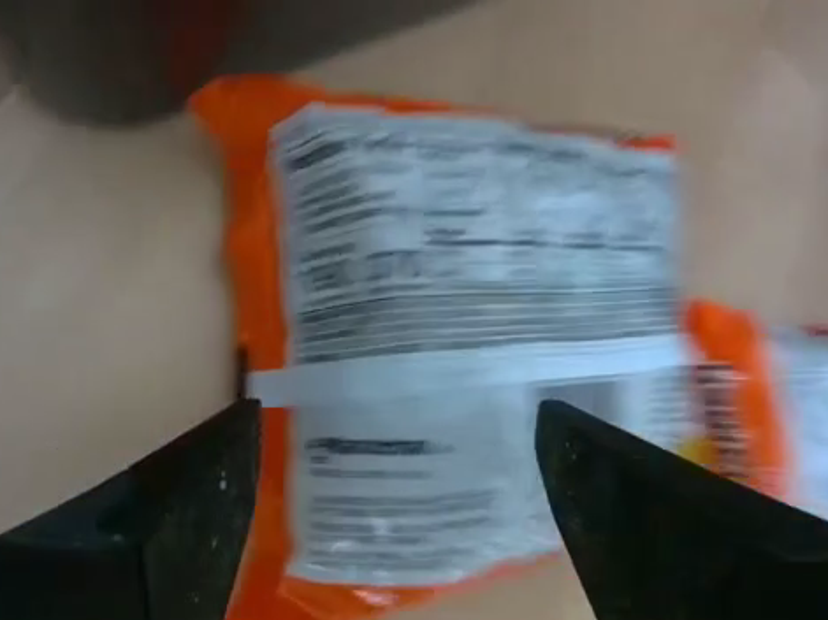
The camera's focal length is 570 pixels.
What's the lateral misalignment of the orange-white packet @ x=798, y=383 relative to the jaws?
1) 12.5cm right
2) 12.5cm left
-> 1)
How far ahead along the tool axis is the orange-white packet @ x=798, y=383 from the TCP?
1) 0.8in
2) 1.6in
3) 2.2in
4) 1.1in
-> 3)
